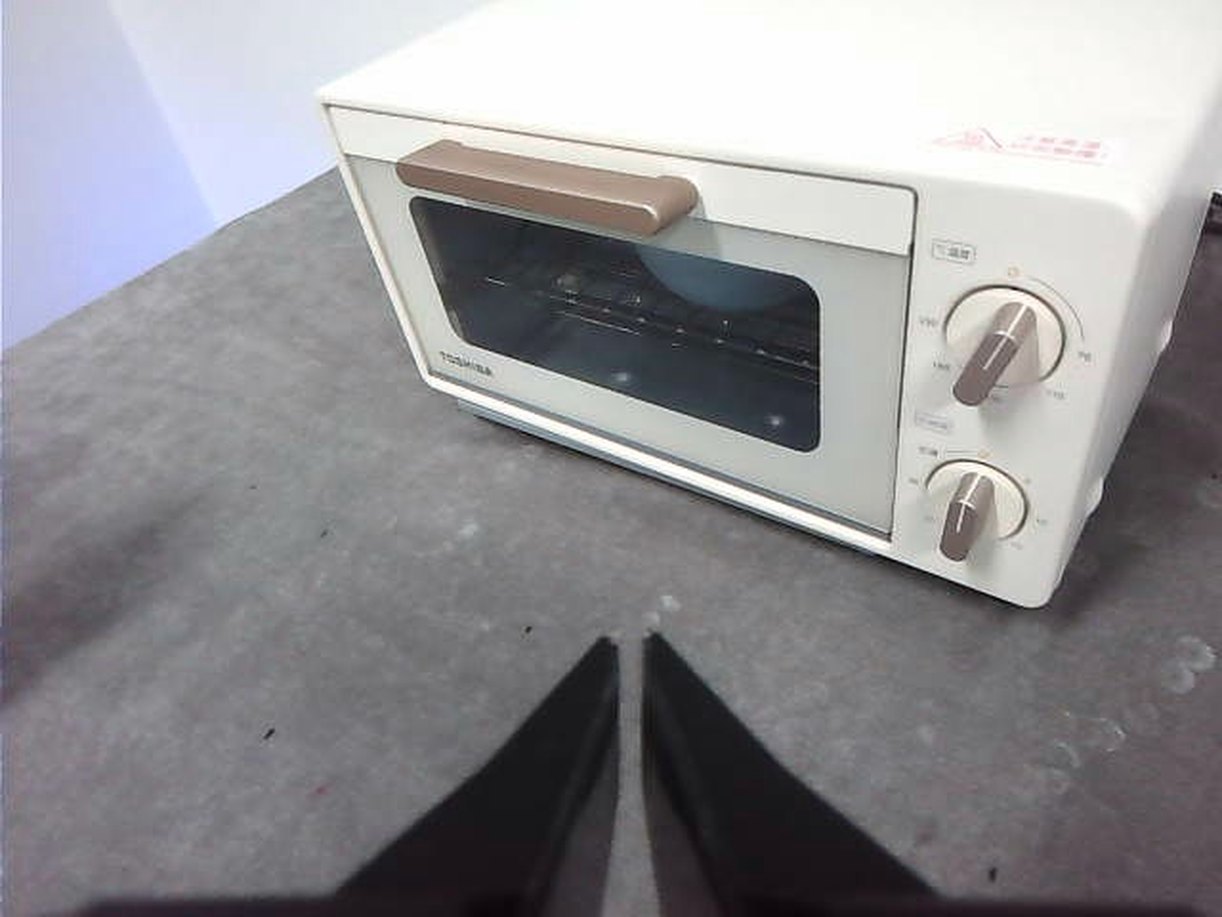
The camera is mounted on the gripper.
<question>With respect to the handle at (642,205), is the knob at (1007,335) on the right or the left as seen in the photo?</question>
<answer>Right.</answer>
<question>Considering only width, is the knob too wide to pass between fingers opened to 44 mm?</question>
<answer>No.</answer>
